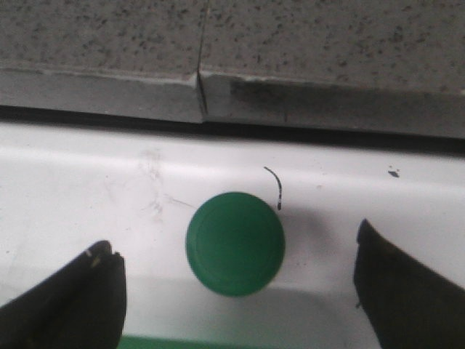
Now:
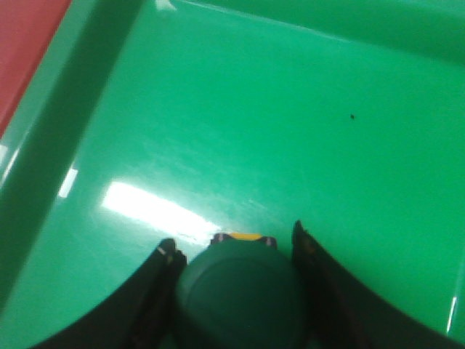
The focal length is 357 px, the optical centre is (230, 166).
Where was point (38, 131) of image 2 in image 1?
out of view
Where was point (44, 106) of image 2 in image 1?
out of view
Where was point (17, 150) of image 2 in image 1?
out of view
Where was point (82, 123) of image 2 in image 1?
out of view
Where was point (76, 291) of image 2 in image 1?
out of view
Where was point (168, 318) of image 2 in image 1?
on the gripper
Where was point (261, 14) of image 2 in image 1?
out of view
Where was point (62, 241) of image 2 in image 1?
out of view
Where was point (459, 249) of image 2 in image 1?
out of view
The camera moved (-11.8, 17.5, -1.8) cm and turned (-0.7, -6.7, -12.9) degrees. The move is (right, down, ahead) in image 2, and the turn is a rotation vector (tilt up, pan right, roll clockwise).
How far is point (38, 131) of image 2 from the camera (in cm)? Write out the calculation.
Match in image 1: out of view, so can't triangulate
Estimated depth: about 17.9 cm
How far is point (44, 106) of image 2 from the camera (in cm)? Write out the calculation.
Match in image 1: out of view, so can't triangulate
Estimated depth: about 18.0 cm
